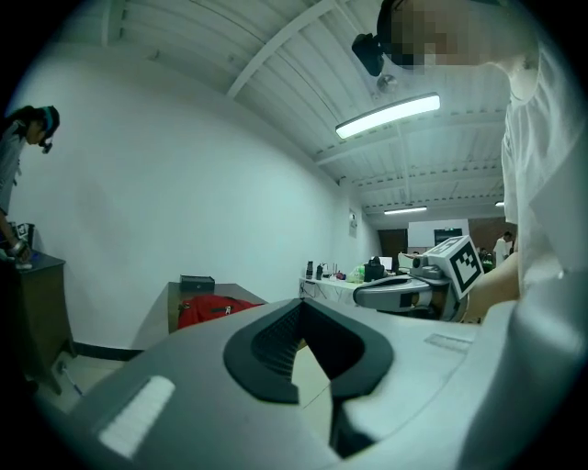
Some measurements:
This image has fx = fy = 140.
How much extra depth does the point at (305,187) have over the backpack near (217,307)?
5.4 feet
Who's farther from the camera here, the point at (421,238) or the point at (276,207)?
the point at (421,238)
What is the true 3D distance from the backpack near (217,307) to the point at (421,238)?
21.8 feet
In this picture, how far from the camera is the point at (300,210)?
6.4 feet
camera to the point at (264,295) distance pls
4.8 feet
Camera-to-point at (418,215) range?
12.7 feet
